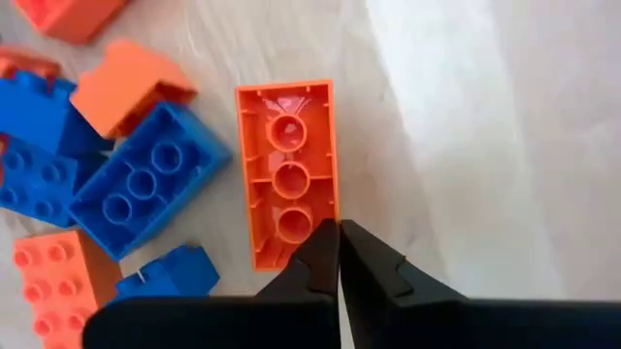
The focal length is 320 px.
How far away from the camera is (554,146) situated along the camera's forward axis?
0.438ft

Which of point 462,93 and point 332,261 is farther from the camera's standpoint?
point 462,93

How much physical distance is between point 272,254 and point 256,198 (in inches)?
0.85

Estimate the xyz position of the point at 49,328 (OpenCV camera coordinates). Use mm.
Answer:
(-121, 70, 142)

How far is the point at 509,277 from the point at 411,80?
100mm

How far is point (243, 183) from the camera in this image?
0.147 meters

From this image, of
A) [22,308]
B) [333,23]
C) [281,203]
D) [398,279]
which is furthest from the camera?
[22,308]

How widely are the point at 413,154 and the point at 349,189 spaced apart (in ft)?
0.106

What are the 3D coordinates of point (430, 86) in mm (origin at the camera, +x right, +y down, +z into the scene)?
(50, -38, 134)

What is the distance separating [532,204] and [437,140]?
51mm

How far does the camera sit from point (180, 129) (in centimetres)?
12.4

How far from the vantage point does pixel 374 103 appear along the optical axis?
0.137 m

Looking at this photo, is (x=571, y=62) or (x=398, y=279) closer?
(x=398, y=279)

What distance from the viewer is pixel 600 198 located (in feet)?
0.443

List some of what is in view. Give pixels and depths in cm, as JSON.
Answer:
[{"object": "blue block", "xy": [136, 184], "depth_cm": 12.7}, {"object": "orange-red block", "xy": [286, 166], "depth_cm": 11.0}]

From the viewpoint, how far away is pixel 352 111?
13.9 cm

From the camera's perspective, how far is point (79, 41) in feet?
0.443

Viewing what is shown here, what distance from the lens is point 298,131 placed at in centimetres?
10.9
